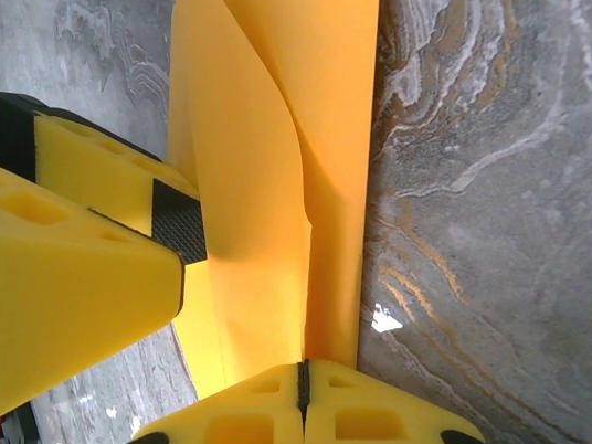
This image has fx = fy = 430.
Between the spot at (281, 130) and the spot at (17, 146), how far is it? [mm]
around 83 mm
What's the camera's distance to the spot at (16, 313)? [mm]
around 69 mm
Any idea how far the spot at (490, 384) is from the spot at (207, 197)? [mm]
around 82 mm
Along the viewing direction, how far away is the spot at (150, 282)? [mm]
around 85 mm
